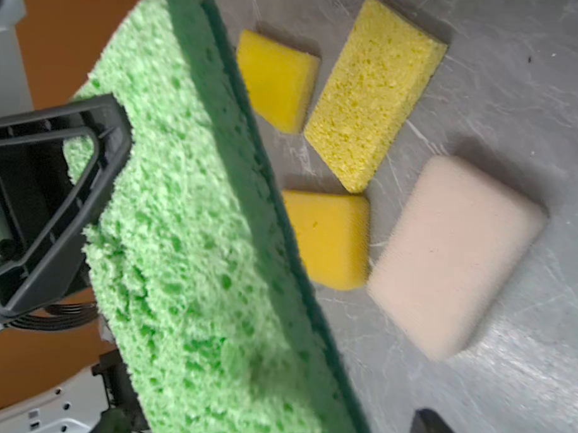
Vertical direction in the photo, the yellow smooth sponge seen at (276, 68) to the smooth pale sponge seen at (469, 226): down.
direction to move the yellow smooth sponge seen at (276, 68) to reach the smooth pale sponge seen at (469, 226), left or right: right
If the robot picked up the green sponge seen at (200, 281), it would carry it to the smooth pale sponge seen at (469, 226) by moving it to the right in the frame.
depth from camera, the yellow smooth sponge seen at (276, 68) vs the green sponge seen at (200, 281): farther
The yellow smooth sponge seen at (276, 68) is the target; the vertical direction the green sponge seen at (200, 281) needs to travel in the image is up.
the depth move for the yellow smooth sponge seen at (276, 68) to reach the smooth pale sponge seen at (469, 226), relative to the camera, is closer
